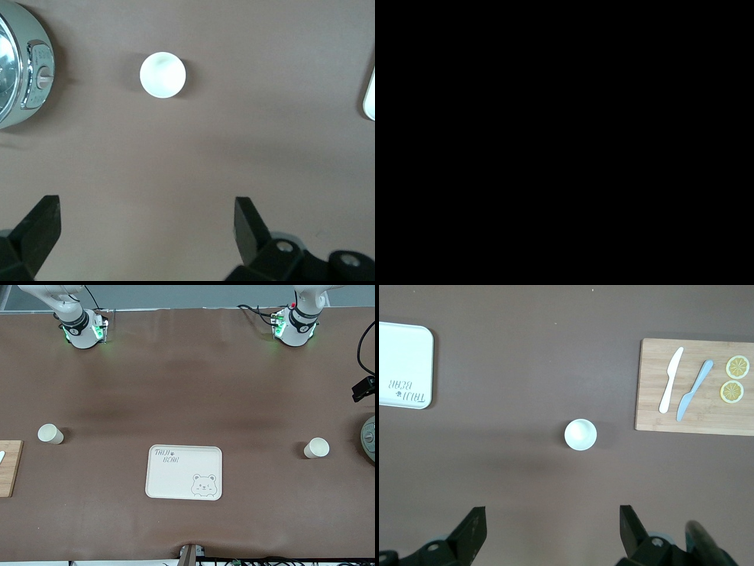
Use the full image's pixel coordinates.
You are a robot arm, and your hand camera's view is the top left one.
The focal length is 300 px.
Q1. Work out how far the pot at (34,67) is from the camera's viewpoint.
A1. I'd estimate 48.6cm.

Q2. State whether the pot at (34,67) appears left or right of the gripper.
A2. For the pot at (34,67), it's left.

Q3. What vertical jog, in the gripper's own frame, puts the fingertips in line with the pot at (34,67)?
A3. Jog 8.9cm up.

